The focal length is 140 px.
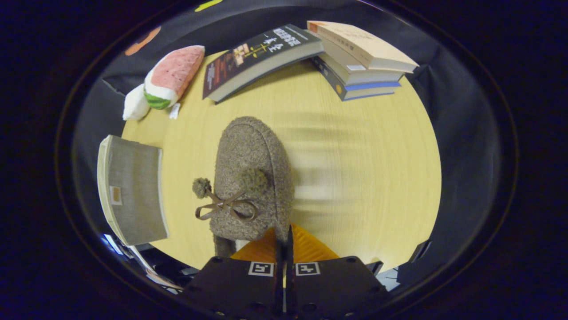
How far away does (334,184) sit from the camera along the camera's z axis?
0.219m

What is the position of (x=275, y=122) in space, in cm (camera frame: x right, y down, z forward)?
(-2.3, -8.2, 25.1)

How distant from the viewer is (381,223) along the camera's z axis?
7.73 inches

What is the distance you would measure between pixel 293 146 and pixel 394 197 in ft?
0.719

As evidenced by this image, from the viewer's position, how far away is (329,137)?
0.777 ft

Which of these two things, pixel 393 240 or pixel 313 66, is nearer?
pixel 393 240

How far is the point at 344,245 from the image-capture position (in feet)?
0.634

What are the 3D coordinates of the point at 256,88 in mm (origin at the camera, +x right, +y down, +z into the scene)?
(-69, -186, 271)

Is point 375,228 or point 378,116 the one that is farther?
point 378,116

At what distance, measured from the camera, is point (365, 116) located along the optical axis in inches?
9.38

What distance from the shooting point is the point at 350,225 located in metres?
0.201

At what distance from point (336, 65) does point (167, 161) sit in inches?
17.06

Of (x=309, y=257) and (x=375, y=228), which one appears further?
(x=375, y=228)

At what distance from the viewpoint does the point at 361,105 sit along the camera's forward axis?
24.3 cm

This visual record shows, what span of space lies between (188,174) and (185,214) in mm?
104

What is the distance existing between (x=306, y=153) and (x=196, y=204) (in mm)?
242

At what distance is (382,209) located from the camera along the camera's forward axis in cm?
20.2
